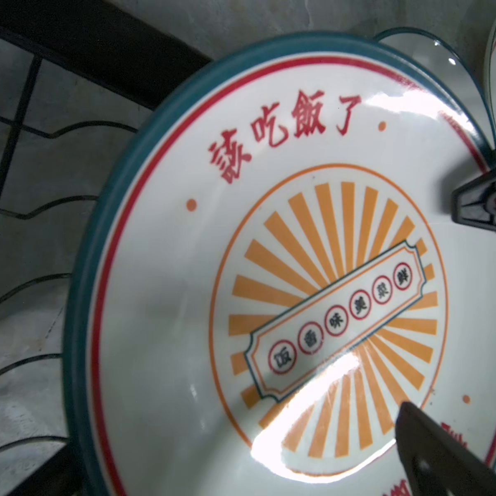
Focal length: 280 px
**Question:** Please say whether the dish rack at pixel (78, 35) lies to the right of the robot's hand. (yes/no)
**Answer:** no

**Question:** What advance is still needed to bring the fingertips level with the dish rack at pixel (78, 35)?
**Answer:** The dish rack at pixel (78, 35): 7.7 cm.

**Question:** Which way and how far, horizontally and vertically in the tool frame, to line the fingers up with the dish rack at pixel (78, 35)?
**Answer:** It's 7.5 cm to the left and 11.1 cm up.

